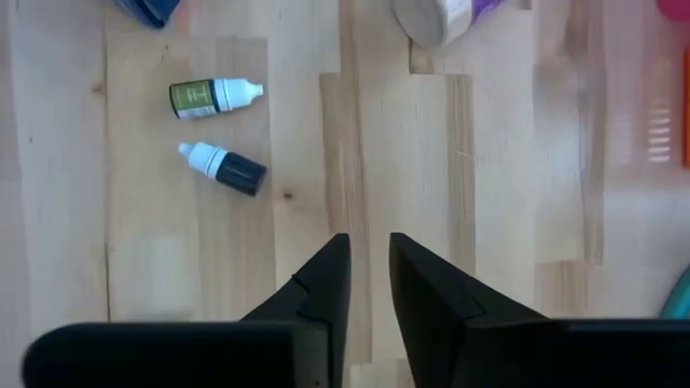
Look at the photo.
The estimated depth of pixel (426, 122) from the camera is 22.4 cm.
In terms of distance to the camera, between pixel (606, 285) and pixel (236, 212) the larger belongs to pixel (606, 285).
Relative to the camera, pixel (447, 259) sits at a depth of 23.0 cm.
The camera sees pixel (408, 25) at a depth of 21.2 cm.
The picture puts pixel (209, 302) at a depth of 20.7 cm.
